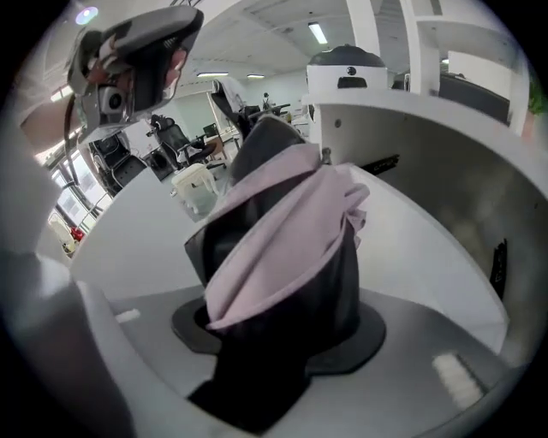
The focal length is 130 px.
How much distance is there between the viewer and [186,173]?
1005mm

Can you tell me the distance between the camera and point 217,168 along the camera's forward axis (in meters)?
1.880

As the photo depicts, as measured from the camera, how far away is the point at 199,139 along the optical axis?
142.3 cm

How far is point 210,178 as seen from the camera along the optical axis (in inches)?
47.39

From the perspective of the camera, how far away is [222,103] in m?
0.797

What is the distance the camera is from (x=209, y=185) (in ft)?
4.396

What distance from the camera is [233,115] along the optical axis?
883 mm
